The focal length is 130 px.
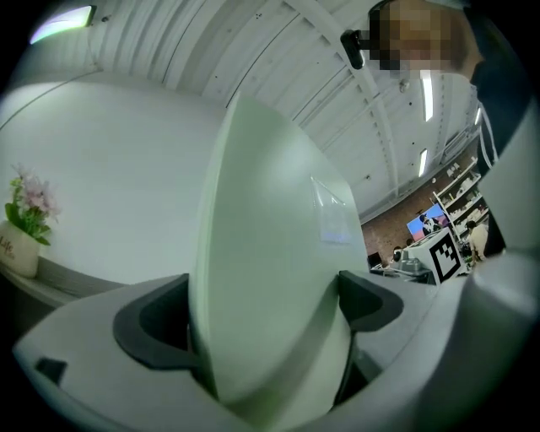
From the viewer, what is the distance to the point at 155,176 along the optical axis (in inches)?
13.40

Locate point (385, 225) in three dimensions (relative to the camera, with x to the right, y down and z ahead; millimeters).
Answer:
(4648, 469, 4106)

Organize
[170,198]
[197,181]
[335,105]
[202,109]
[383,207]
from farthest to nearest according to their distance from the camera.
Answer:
[383,207]
[335,105]
[202,109]
[197,181]
[170,198]

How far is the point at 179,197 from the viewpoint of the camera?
368mm

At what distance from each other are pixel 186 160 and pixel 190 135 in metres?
0.234

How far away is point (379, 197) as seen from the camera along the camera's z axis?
4.089 meters

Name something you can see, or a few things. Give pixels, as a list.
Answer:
- slab [271, 252]

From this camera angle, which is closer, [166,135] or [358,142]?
[166,135]

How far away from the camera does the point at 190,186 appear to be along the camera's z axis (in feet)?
1.382

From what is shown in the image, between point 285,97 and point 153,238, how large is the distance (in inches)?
73.40

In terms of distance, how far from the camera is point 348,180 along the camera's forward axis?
9.494 feet

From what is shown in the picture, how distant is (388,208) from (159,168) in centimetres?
639.4

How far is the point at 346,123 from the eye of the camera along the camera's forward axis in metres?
1.646

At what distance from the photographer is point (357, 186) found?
3194 mm

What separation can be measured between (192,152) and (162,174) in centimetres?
21.3

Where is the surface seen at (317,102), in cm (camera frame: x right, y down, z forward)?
(64.5, -152.0, 134.0)

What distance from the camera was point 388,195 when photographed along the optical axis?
391.7 centimetres

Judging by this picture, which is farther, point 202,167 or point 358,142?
point 358,142
